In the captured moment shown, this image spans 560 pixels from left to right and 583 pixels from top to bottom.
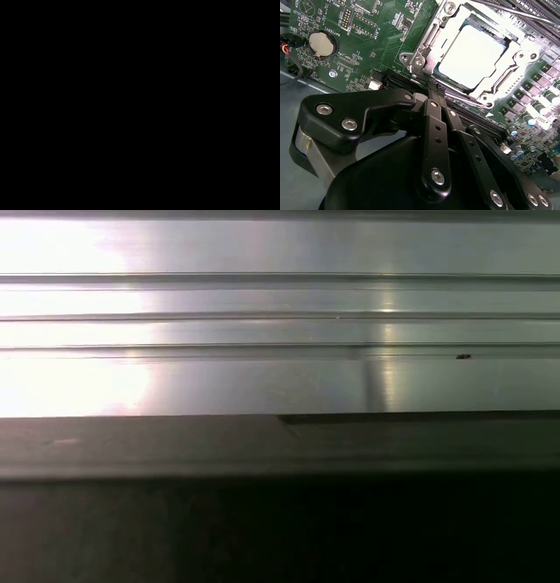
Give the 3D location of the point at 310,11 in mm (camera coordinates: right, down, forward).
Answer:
(-86, -73, 136)

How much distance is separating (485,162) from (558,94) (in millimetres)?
132

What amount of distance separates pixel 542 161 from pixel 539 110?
0.076m

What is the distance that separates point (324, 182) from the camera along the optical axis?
6.6 centimetres

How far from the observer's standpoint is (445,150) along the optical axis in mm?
78

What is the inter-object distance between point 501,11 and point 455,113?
84 millimetres

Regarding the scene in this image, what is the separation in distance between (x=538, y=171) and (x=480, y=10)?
0.203m

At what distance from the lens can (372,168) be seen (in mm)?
62

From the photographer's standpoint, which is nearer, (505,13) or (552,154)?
(505,13)

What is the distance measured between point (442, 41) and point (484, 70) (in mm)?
44

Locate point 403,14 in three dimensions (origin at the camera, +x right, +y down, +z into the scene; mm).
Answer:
(-12, -70, 134)

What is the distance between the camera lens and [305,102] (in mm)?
71

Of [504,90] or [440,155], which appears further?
[504,90]

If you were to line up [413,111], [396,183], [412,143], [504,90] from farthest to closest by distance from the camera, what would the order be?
[504,90], [413,111], [412,143], [396,183]

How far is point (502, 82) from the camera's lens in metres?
0.154

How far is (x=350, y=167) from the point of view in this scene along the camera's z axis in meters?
0.060

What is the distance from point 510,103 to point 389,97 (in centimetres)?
12.5

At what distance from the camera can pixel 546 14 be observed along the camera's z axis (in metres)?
0.128

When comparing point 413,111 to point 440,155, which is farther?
point 413,111

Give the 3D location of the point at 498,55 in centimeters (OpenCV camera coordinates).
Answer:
(6.5, -3.9, 14.1)

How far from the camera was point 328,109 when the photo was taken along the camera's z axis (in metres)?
0.073

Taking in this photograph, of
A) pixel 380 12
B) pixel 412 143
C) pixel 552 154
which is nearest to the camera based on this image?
pixel 412 143

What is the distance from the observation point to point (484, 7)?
127 millimetres
